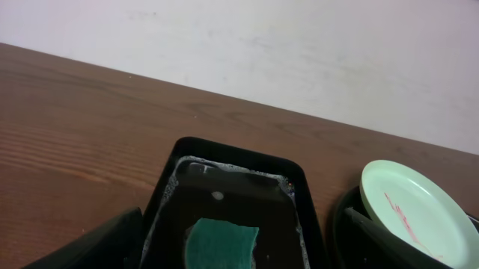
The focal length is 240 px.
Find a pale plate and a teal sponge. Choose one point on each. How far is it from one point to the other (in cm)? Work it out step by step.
Pale plate: pixel (409, 206), depth: about 38.3 cm
Teal sponge: pixel (220, 241), depth: about 25.6 cm
Gap in the image plane: about 29.0 cm
Depth gap = 38.3 - 25.6 = 12.7 cm
Distance = sqrt(gap in the image plane^2 + depth gap^2) = sqrt(29.0^2 + 12.7^2) = 31.7 cm
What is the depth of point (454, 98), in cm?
63.7
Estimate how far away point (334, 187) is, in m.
0.41
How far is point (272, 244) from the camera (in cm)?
27.3
